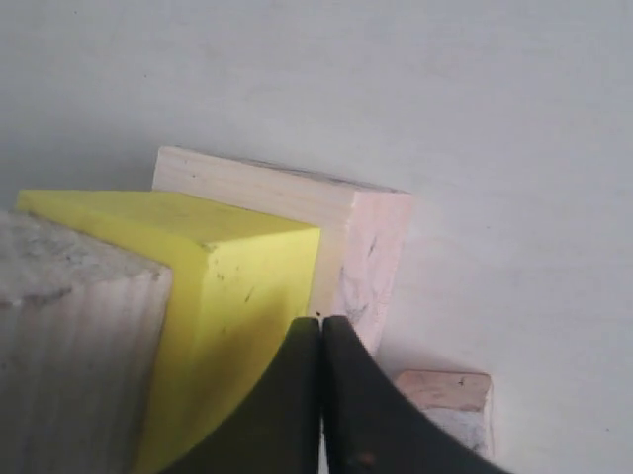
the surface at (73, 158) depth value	311 millimetres.
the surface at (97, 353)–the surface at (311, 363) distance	41 millimetres.
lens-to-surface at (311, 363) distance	92 millimetres.
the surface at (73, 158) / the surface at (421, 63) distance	222 millimetres.
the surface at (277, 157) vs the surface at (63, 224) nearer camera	The surface at (63, 224).
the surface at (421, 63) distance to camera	218 millimetres.
